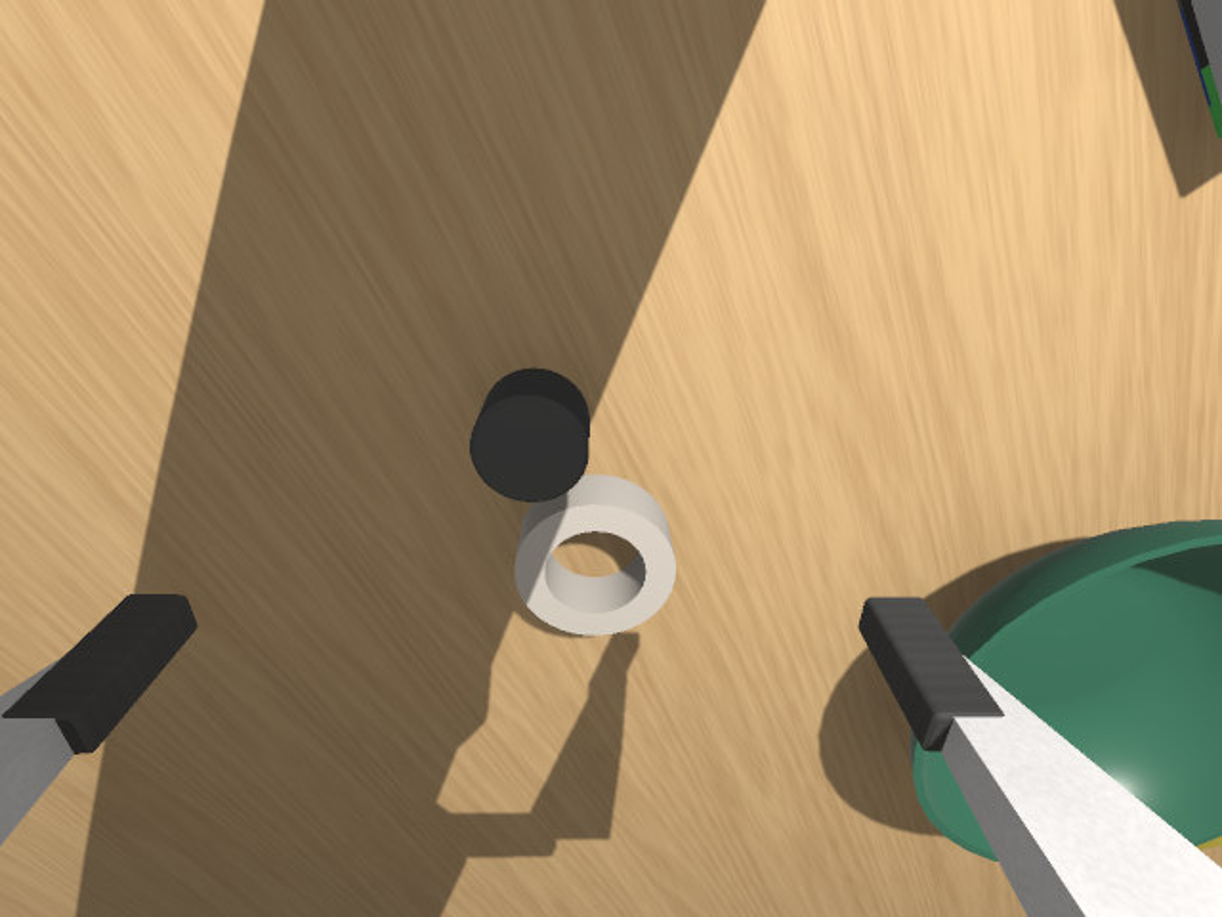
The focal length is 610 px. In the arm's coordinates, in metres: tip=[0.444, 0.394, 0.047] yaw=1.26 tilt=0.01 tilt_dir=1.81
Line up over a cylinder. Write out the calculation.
Cylinder: pixel (531, 436)
Spot straight below the gripper: (556, 420)
Offset right in the picture ≈ -0.007 m
Offset up in the picture ≈ -0.005 m
Picture right, in the arm's axes = (cos(yaw), sin(yaw)) = (cos(1.26), sin(1.26)) = (0.306, 0.952)
Picture up, in the arm's axes = (-sin(yaw), cos(yaw)) = (-0.952, 0.306)
Move = offset right * picture right + offset up * picture up = -0.007 * (0.306, 0.952) + (-0.005) * (-0.952, 0.306) = (0.003, -0.008) m
Target = tip + move = (0.444, 0.394) + (0.003, -0.008) = (0.447, 0.386) m
Length of the move = sqrt(0.003^2 + (-0.008)^2) = 0.009 m
Lined up already (within 0.02 m)? 0.009 < 0.02, so yes
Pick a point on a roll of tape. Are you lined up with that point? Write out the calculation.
Roll of tape: pixel (596, 595)
Spot straight below the gripper: (556, 420)
Offset right in the picture ≈ 0.011 m
Offset up in the picture ≈ -0.071 m
Picture right, in the arm's axes = (cos(yaw), sin(yaw)) = (cos(1.26), sin(1.26)) = (0.306, 0.952)
Picture up, in the arm's axes = (-sin(yaw), cos(yaw)) = (-0.952, 0.306)
Move = offset right * picture right + offset up * picture up = 0.011 * (0.306, 0.952) + (-0.071) * (-0.952, 0.306) = (0.071, -0.011) m
Target = tip + move = (0.444, 0.394) + (0.071, -0.011) = (0.515, 0.383) m
Length of the move = sqrt(0.071^2 + (-0.011)^2) = 0.072 m
Lined up (within 0.02 m)? 0.072 >= 0.02, so no
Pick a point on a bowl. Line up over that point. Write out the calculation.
Bowl: pixel (1108, 669)
Spot straight below the gripper: (556, 420)
Offset right in the picture ≈ 0.212 m
Offset up in the picture ≈ -0.114 m
Picture right, in the arm's axes = (cos(yaw), sin(yaw)) = (cos(1.26), sin(1.26)) = (0.306, 0.952)
Picture up, in the arm's axes = (-sin(yaw), cos(yaw)) = (-0.952, 0.306)
Move = offset right * picture right + offset up * picture up = 0.212 * (0.306, 0.952) + (-0.114) * (-0.952, 0.306) = (0.173, 0.167) m
Target = tip + move = (0.444, 0.394) + (0.173, 0.167) = (0.617, 0.561) m
Length of the move = sqrt(0.173^2 + 0.167^2) = 0.240 m
Lined up already (within 0.02 m)? 0.240 >= 0.02, so no
